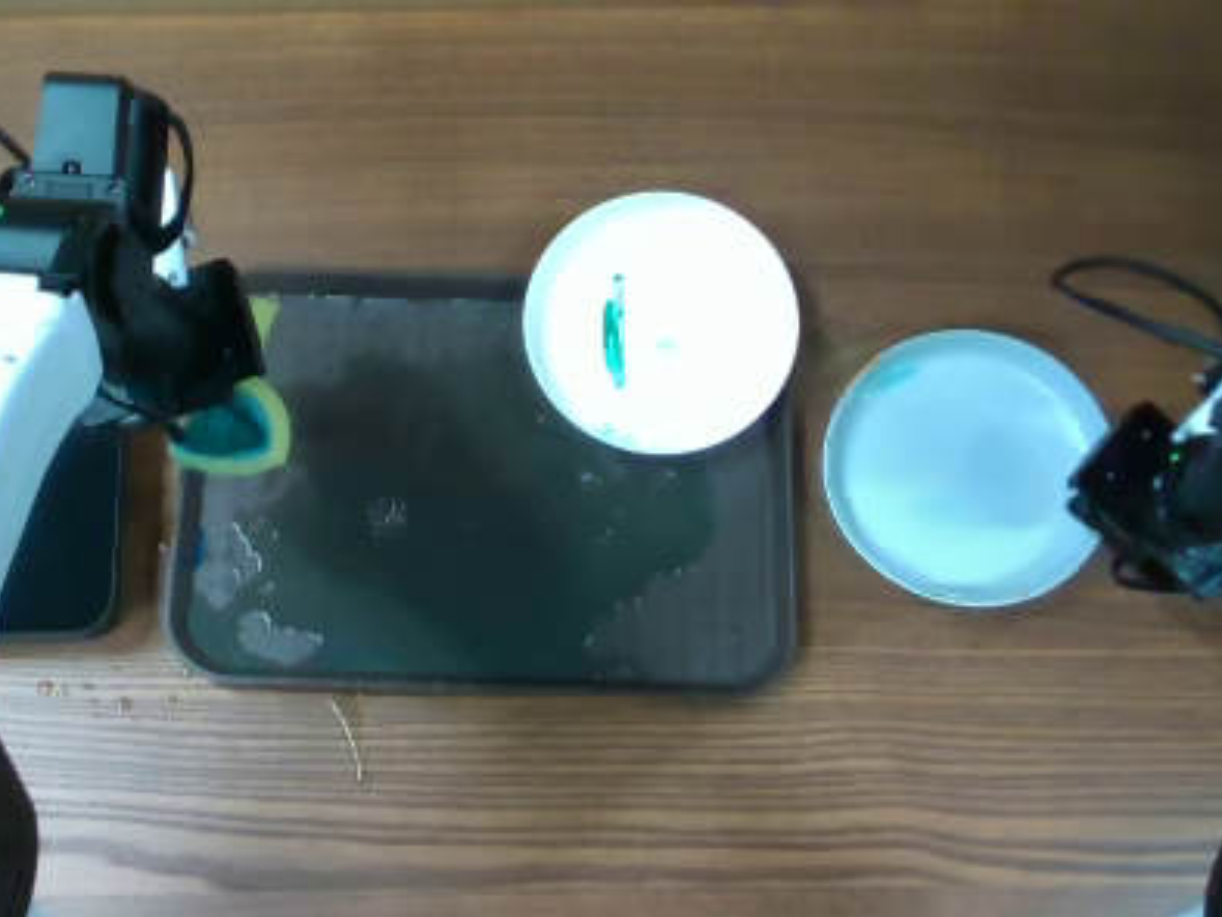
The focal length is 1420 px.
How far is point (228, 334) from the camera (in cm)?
74.4
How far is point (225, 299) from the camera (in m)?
0.745
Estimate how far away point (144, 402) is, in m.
0.748
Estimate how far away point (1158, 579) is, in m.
0.810
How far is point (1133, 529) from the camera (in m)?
0.791
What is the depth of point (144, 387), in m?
0.722
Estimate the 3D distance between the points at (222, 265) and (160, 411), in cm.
8.4
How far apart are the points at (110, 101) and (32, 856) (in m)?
0.332
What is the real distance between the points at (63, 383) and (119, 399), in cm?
19.8
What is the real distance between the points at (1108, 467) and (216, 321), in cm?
49.8
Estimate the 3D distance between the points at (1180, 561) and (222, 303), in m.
0.544
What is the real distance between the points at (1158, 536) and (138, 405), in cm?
55.7
